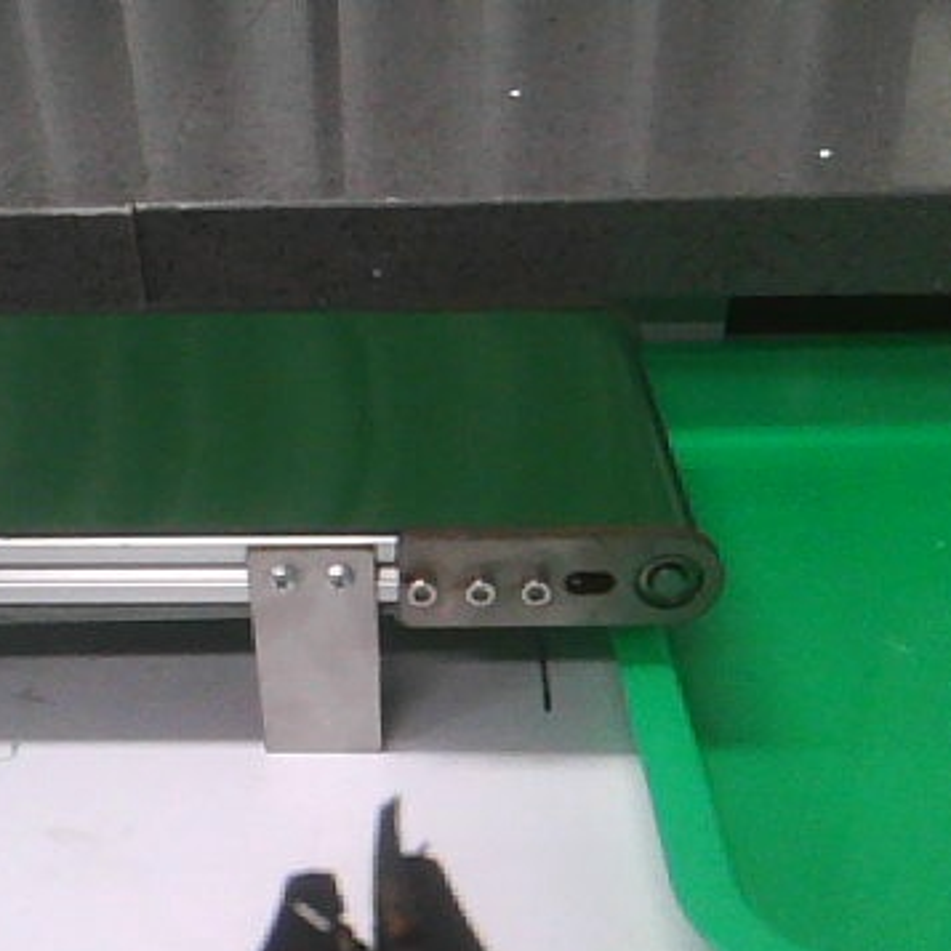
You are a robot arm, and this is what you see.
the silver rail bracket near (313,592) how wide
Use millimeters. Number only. 32
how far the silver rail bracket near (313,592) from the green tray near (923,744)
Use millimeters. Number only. 172
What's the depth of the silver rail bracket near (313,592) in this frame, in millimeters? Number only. 337
